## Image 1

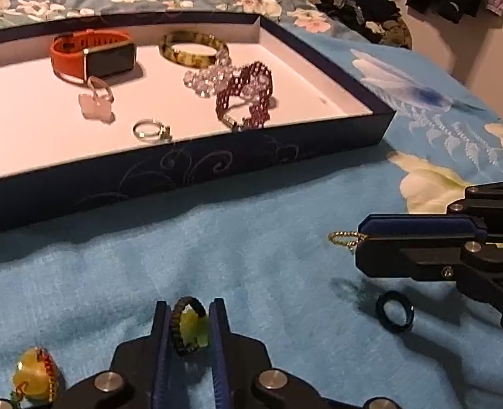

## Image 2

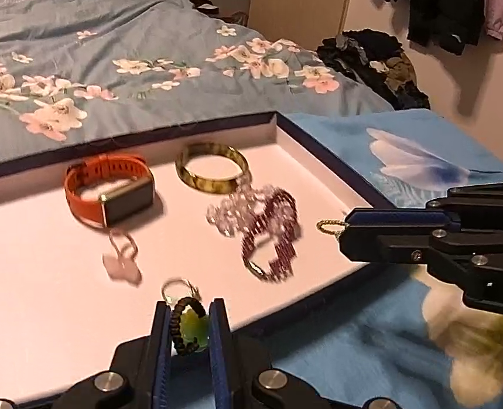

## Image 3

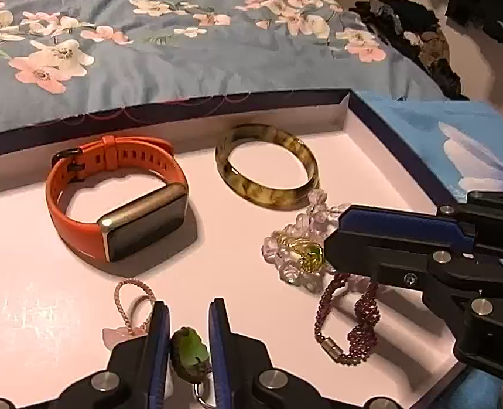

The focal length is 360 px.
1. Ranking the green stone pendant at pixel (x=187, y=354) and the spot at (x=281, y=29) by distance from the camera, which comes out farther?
the spot at (x=281, y=29)
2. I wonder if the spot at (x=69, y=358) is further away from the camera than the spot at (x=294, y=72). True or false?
false
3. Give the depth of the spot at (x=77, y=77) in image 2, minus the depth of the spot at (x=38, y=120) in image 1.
50.6cm
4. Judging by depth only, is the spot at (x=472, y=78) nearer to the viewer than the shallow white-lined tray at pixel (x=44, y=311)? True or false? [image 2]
false
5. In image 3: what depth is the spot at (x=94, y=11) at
58.5cm
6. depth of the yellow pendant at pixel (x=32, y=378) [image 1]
9.0cm
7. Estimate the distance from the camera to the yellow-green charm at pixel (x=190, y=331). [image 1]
11.9cm
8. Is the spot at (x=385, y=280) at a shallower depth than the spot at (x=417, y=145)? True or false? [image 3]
true
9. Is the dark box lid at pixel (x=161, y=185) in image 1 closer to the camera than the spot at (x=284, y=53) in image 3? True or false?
true
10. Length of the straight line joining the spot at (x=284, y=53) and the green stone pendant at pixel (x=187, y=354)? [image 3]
57.2cm
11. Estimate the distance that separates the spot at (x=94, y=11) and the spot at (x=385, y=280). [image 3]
70.4cm
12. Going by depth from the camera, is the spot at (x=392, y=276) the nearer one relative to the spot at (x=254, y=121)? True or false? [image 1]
true
